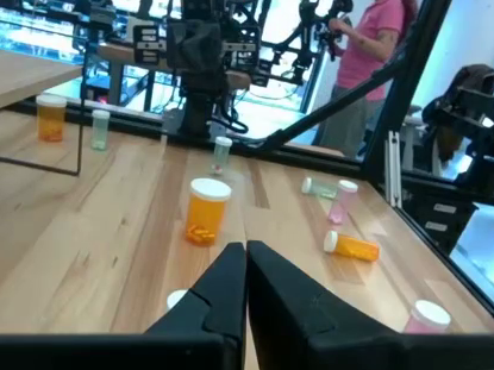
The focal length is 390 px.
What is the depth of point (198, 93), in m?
0.713
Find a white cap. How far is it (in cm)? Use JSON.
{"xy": [211, 189], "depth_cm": 41.8}
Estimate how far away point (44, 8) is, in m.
3.593
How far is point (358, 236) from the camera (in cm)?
54.1
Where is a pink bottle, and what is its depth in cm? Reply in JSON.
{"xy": [345, 187], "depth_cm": 54.0}
